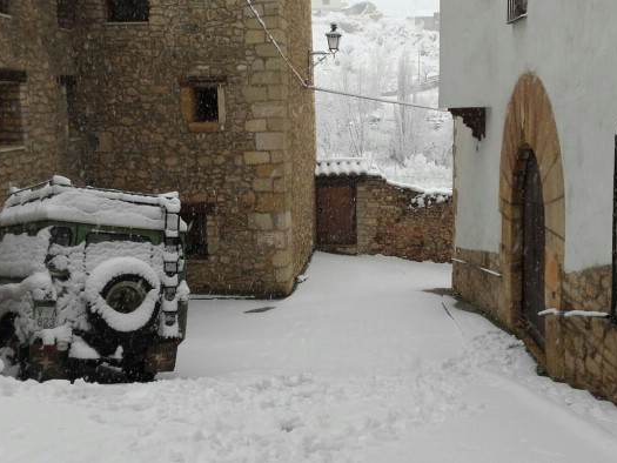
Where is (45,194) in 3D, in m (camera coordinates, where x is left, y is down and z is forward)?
(2.70, -0.38, 6.55)

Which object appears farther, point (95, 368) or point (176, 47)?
point (176, 47)

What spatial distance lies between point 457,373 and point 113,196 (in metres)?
3.87

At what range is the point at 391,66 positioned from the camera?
40789mm

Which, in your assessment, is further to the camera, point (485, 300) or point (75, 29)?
point (75, 29)

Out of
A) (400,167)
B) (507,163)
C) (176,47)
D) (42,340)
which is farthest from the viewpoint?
(400,167)

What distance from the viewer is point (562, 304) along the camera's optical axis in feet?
18.9

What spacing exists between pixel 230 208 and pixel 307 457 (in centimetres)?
766

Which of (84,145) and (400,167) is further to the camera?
(400,167)

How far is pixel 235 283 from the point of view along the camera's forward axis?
11.1 metres

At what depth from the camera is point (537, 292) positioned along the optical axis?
702cm

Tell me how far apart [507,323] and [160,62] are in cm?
713

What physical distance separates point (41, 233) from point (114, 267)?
2.56 ft

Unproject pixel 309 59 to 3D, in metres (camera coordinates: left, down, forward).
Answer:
(-0.03, -3.83, 14.02)

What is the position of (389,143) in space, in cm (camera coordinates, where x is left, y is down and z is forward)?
(-437, -471, 3382)

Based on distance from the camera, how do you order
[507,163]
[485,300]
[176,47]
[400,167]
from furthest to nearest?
1. [400,167]
2. [176,47]
3. [485,300]
4. [507,163]

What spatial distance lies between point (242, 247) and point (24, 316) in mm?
5297

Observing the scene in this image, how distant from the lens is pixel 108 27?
10916mm

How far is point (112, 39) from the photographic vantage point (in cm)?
1095

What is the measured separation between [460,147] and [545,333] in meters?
4.79

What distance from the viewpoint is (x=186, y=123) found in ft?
36.1

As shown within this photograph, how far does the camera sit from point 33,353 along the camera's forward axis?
5.87m

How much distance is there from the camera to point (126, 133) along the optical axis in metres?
11.2
